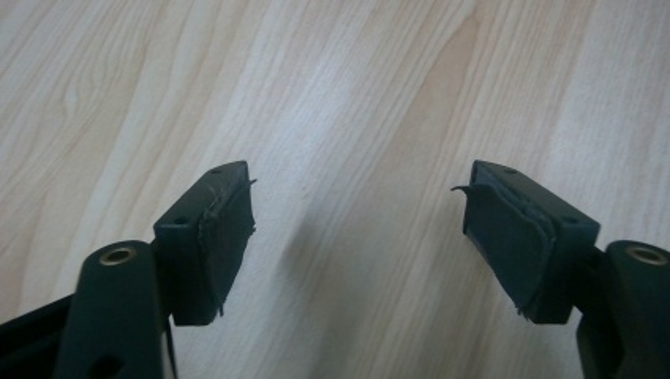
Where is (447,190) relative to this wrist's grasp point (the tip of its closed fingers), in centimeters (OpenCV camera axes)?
(2.8, -0.2, 0.2)

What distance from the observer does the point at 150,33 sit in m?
0.16

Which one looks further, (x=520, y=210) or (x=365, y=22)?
(x=365, y=22)

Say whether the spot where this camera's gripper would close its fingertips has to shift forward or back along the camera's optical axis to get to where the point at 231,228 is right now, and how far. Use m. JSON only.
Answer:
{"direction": "back", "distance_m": 0.026}

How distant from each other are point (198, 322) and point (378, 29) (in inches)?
4.89

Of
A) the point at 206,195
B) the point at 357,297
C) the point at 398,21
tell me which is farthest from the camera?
the point at 398,21

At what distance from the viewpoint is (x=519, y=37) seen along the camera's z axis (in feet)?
0.42

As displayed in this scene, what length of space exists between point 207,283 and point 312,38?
0.366 feet

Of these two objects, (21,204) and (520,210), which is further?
(21,204)

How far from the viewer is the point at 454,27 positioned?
0.436 feet

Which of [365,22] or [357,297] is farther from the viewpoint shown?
[365,22]

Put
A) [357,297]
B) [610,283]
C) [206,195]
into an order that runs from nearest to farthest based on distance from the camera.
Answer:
[610,283]
[206,195]
[357,297]

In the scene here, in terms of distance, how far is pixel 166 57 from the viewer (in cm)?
15.7

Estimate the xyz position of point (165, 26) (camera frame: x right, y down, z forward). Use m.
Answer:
(-0.082, -0.079, 0.164)

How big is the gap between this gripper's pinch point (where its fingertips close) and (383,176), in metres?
0.01

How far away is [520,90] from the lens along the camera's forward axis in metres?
0.12

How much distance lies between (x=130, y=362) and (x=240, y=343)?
0.225 feet

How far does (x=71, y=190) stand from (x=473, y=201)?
0.16 meters

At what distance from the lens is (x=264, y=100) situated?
139 millimetres

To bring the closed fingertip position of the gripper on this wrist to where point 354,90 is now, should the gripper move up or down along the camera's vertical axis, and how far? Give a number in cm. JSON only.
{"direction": "up", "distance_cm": 4.0}

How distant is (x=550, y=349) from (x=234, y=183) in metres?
0.10

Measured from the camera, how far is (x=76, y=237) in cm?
13.5

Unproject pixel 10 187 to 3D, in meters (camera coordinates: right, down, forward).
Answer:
(-0.142, -0.001, 0.149)

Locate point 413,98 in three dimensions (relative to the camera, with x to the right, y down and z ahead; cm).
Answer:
(2.9, -3.4, 12.7)

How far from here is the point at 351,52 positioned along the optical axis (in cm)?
13.8

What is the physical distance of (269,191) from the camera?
12.5cm
